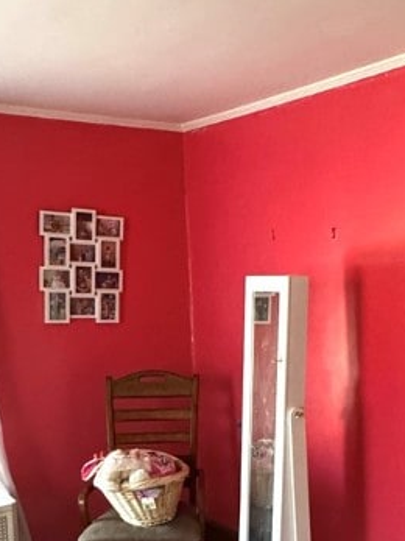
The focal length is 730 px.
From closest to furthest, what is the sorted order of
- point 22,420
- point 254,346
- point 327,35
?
1. point 327,35
2. point 254,346
3. point 22,420

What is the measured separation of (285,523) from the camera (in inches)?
106

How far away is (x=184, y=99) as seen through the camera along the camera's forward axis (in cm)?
344

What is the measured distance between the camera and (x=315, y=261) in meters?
3.18

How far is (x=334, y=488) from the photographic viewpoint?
309 centimetres

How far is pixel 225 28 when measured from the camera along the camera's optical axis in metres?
2.45

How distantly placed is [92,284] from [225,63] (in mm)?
1430

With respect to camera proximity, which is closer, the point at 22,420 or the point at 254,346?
the point at 254,346

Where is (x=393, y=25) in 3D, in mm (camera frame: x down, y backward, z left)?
(-775, -2397, -616)

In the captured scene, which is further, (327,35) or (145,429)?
(145,429)

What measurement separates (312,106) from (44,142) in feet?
4.36

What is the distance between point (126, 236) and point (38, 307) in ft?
1.95

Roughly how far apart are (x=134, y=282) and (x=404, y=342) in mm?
1664

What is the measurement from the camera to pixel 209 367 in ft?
13.1

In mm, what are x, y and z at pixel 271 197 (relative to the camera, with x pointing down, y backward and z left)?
(-333, -3448, -329)

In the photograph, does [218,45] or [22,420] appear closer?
[218,45]

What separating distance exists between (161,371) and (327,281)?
103 centimetres

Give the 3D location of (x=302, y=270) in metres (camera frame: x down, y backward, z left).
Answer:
(0.00, -3.26, -0.45)

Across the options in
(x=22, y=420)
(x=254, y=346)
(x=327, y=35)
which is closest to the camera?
(x=327, y=35)

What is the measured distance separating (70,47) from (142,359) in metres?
1.77

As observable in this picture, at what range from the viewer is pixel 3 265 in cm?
360

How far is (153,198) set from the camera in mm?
4001

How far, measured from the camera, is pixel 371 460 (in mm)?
2892
